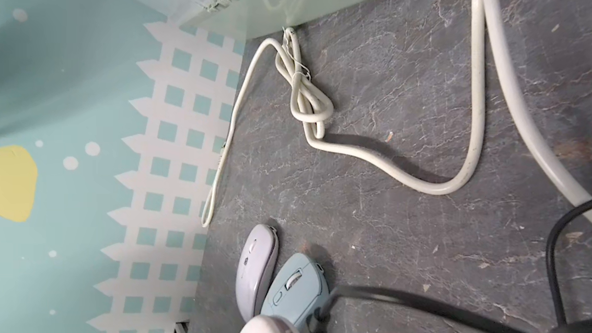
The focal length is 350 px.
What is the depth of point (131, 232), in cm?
62.0
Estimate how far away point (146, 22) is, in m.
0.58
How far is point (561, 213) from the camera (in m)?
0.18
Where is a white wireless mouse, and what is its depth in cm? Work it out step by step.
Position in the image: (259, 254)
Endpoints: (242, 317), (267, 225)
Span in the image = √((267 − 242)² + (317 − 225)²) = 95 px
Physical span ≈ 10.8 cm
Distance from the camera = focal length × physical span / span in the image = 350 × 10.8 / 95 = 39.8 cm
